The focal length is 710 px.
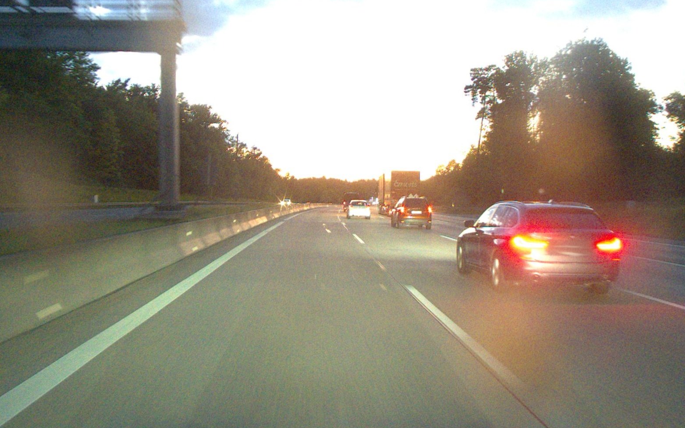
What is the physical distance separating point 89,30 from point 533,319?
736 inches

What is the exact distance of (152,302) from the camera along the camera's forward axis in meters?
9.52

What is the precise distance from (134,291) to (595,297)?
696 centimetres

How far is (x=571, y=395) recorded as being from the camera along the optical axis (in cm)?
546

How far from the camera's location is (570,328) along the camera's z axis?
8.18 m

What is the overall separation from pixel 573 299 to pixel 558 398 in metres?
5.47

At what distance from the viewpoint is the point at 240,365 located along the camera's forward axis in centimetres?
610

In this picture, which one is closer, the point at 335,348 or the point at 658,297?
the point at 335,348

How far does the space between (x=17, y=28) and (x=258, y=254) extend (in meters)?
11.8

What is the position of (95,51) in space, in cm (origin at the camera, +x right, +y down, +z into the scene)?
(-816, -513, 2310)

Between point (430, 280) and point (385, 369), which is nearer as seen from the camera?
point (385, 369)

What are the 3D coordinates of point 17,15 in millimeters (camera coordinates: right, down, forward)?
(-10939, -6362, 23441)

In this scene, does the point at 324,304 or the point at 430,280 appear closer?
the point at 324,304

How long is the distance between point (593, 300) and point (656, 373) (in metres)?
4.37

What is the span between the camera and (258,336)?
7416mm

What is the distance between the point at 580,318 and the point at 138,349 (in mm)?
5463

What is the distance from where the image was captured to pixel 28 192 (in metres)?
73.7

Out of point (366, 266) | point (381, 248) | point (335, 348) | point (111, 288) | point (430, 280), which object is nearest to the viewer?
point (335, 348)

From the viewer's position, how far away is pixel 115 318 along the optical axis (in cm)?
834

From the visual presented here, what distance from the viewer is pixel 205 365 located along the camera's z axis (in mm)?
6125

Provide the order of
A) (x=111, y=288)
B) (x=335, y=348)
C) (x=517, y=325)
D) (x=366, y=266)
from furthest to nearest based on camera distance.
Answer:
(x=366, y=266), (x=111, y=288), (x=517, y=325), (x=335, y=348)

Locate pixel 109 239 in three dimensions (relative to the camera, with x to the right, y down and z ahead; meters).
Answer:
(-3.83, 0.41, 11.57)

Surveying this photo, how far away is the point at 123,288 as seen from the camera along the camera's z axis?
35.8 feet
